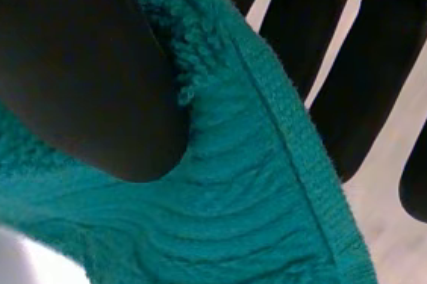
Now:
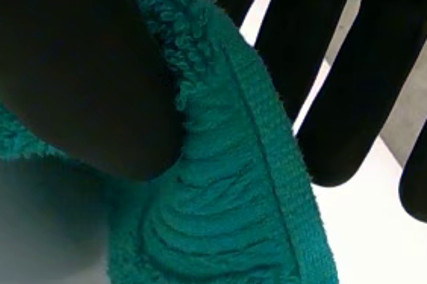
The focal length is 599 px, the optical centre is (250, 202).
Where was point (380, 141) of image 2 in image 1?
out of view
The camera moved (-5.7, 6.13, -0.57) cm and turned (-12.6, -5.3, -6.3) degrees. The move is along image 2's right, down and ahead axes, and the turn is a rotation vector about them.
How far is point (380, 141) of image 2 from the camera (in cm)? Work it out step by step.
Match in image 1: out of view, so can't triangulate
Depth ≈ 68.9 cm
